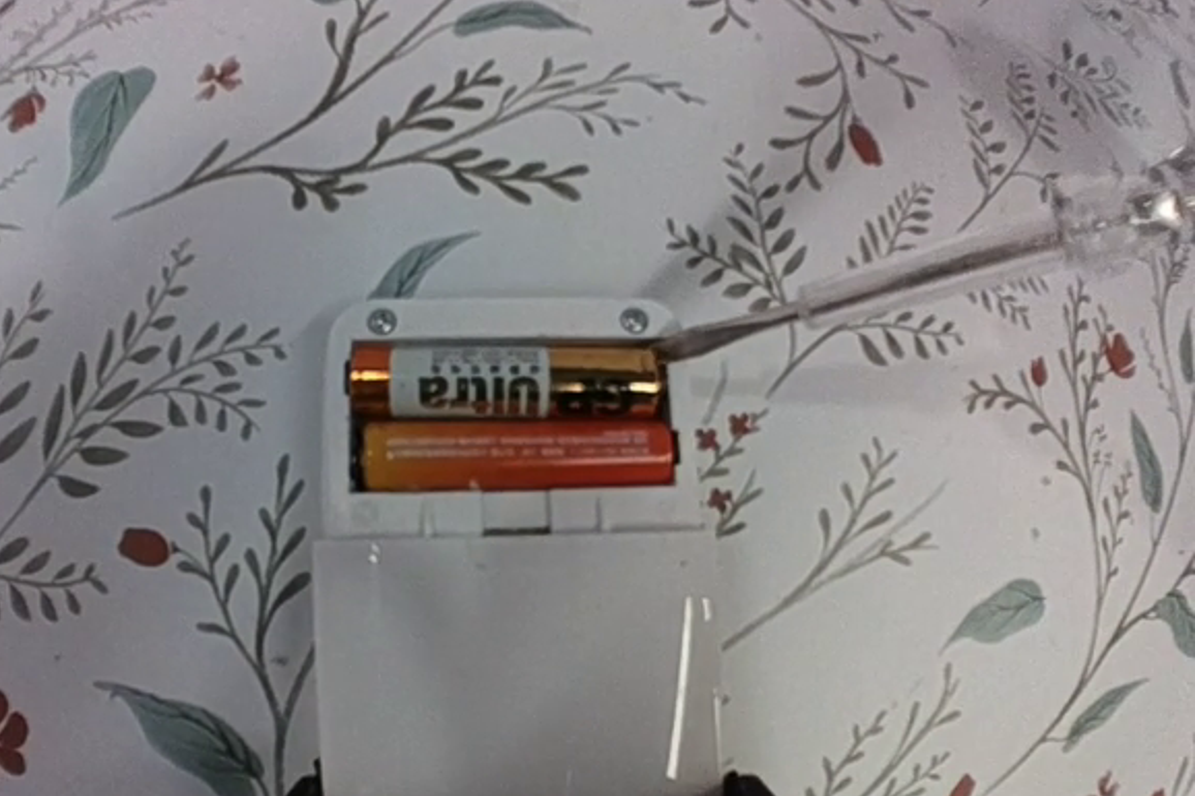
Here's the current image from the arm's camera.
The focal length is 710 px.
### On which side should I place a label so it sits over the orange battery at (416, 455), right or left?
A: left B: right
A

### With image rows numbered from the top starting at zero, is the row number of the orange battery at (416, 455) smaller than that of the white casing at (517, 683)?
A: no B: yes
B

### Suppose the image is rotated 180 degrees. Which of the orange battery at (416, 455) or the white casing would end up nearer the top edge?
A: the white casing B: the orange battery
A

